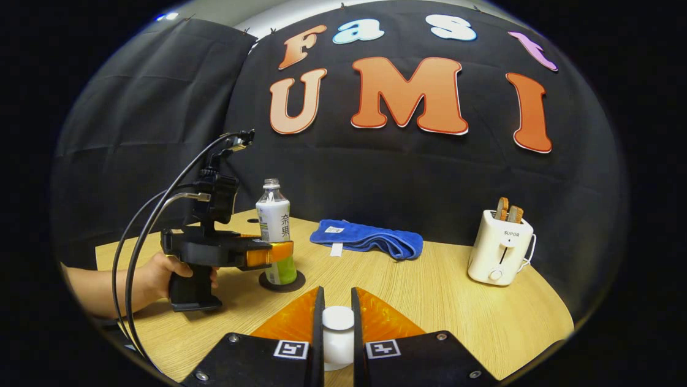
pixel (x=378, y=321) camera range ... 3.6 inches
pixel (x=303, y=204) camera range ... 27.7 inches
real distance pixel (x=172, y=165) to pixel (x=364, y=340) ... 37.6 inches
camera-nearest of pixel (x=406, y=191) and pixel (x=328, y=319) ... pixel (x=328, y=319)
